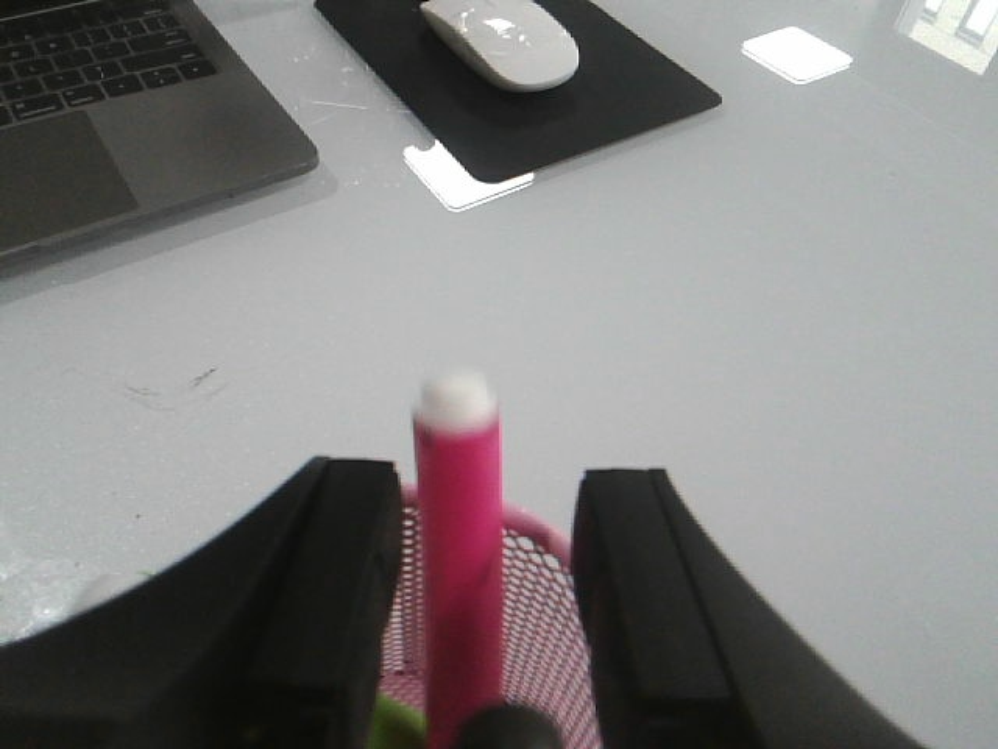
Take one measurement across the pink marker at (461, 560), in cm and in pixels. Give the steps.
True size ≈ 1.2 cm
Edges: (423, 561), (501, 559)
Apparent size = sqrt((501 - 423)^2 + (561 - 559)^2) = 78 px
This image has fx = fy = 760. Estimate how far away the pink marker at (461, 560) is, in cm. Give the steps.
Distance from the camera = focal length * true size / apparent size = 760 * 1.2 / 78 = 11.7 cm
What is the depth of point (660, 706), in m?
0.07
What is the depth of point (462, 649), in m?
0.12
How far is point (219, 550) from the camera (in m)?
0.09
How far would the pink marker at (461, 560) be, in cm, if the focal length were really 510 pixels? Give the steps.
Distance from the camera = focal length * true size / apparent size = 510 * 1.2 / 78 = 7.8 cm
